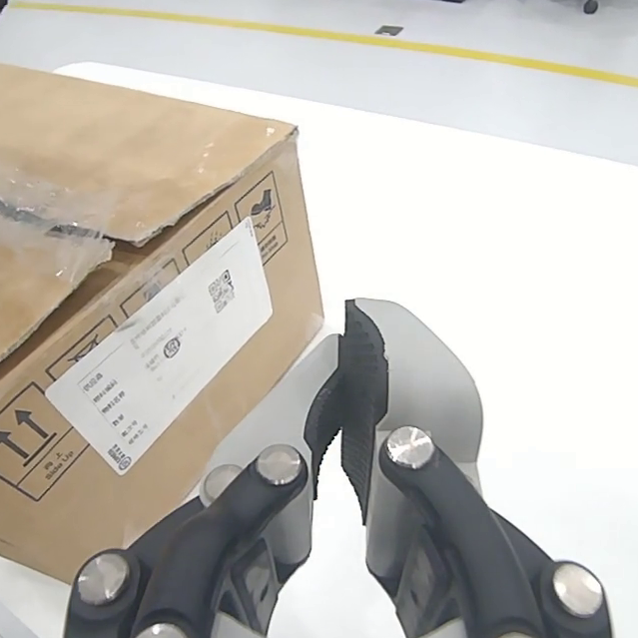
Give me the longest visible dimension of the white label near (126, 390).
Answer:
127 millimetres
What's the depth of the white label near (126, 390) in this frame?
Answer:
223 millimetres
